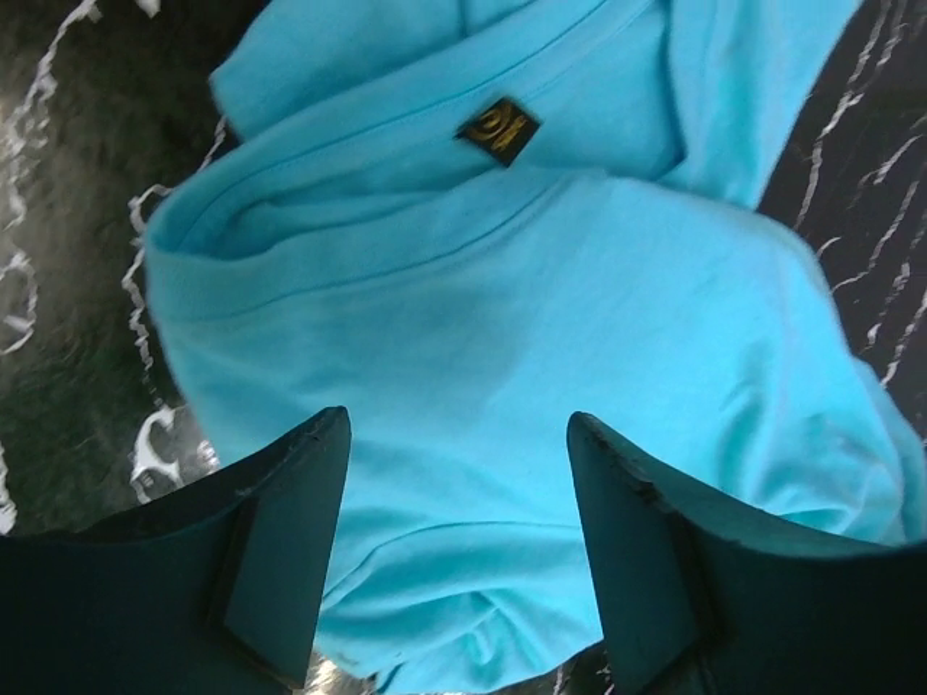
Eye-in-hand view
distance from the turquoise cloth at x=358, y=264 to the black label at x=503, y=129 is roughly 2 in
